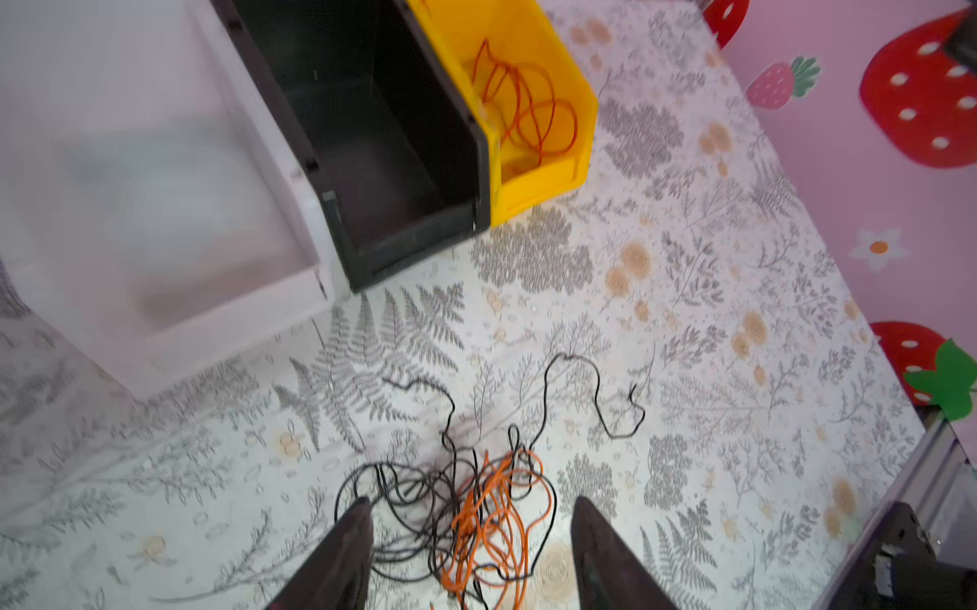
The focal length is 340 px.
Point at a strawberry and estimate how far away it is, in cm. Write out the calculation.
Pixel: (785, 81)
Edges: (774, 64), (791, 98)
Size in the image = sqrt((791 - 774)^2 + (98 - 64)^2) = 38 px
Actual size: about 5.9 cm
Distance = focal length * actual size / size in the image = 340 * 5.9 / 38 = 52.8 cm
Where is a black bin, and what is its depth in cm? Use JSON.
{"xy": [384, 136], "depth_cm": 29.8}
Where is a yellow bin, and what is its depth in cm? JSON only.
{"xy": [459, 24], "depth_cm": 30.5}
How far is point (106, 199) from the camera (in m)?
0.217
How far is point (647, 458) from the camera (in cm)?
31.5
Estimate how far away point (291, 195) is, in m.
0.188
